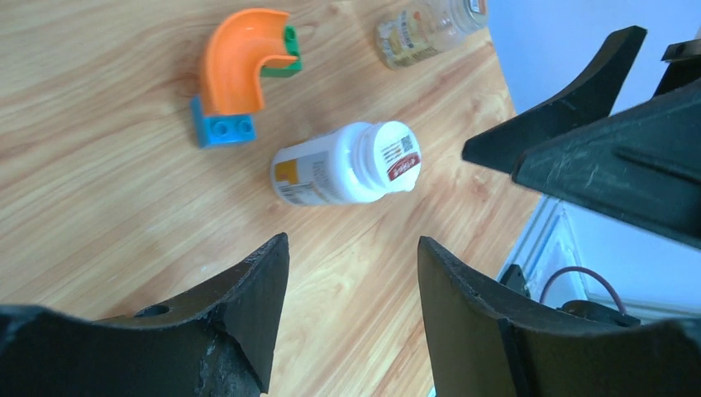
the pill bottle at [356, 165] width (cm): 4.5
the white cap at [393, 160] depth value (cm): 19.9
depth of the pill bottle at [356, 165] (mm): 202
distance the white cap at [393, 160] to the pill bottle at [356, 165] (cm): 2.0
